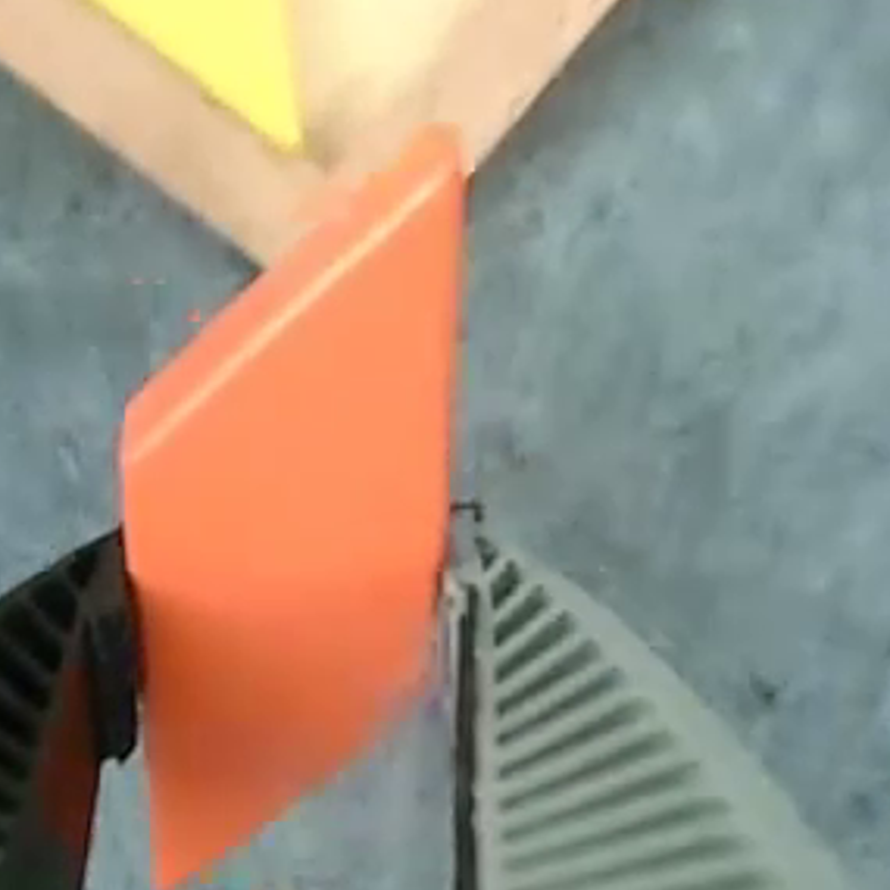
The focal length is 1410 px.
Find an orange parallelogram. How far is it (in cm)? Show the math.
Location: (288, 448)
Edge pixels: (122, 501), (447, 518)
Span in pixels = sqrt((447 - 122)^2 + (518 - 501)^2) = 325 px
Physical span: about 2.8 cm
Distance = focal length * physical span / span in pixels = 1410 * 2.8 / 325 = 12.1 cm
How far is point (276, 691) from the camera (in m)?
0.130
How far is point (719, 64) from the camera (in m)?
0.132
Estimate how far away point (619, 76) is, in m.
0.133
